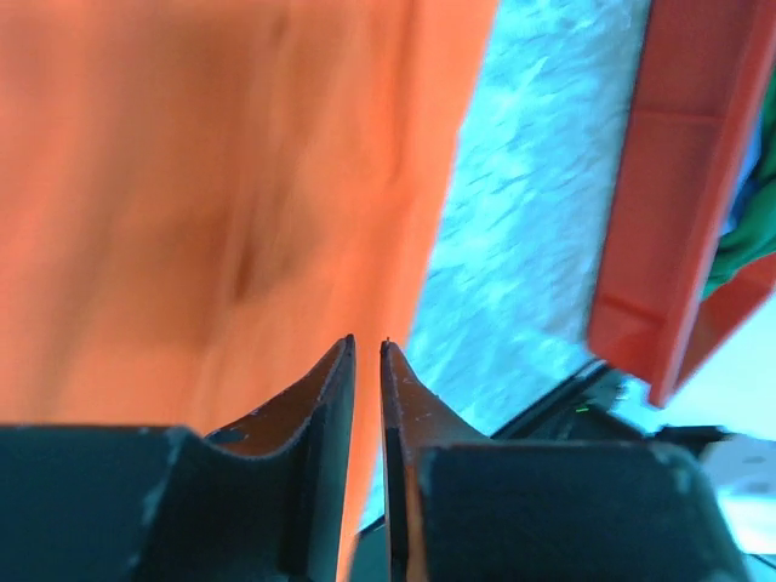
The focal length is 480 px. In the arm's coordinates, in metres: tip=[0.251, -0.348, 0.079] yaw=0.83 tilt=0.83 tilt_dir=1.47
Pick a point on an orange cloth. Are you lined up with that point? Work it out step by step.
Orange cloth: pixel (224, 169)
Where the gripper would land if it went straight down: (272, 289)
Gap right in the image ≈ -0.014 m
Gap up in the image ≈ 0.051 m
Image right, in the arm's axes = (cos(yaw), sin(yaw)) = (cos(0.83), sin(0.83)) = (0.675, 0.738)
Image up, in the arm's axes = (-sin(yaw), cos(yaw)) = (-0.738, 0.675)
Move = gap right × image right + gap up × image up = -0.014 × (0.675, 0.738) + 0.051 × (-0.738, 0.675) = (-0.047, 0.024) m
New position = tip + move = (0.251, -0.348) + (-0.047, 0.024) = (0.204, -0.324) m
Length of the move = √((-0.047)² + 0.024²) = 0.053 m
Lined up (within 0.02 m)? 0.053 ≥ 0.02, so no
